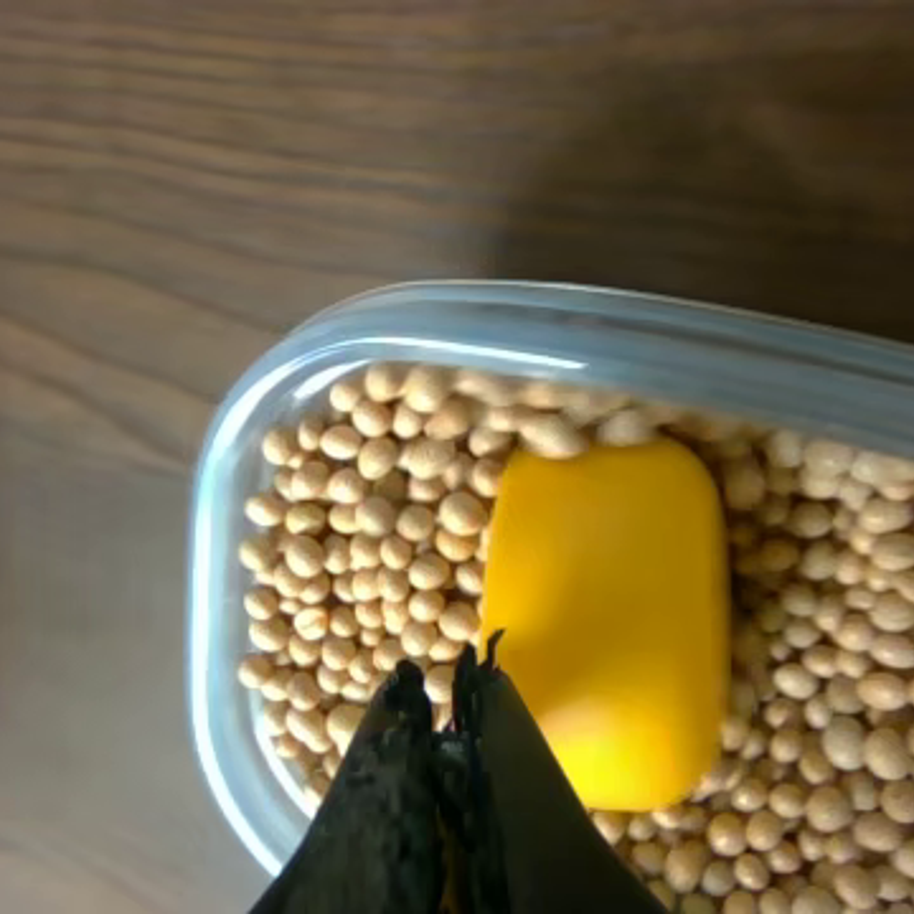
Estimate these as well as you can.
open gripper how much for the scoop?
3.7 cm
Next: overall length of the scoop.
5.4 cm
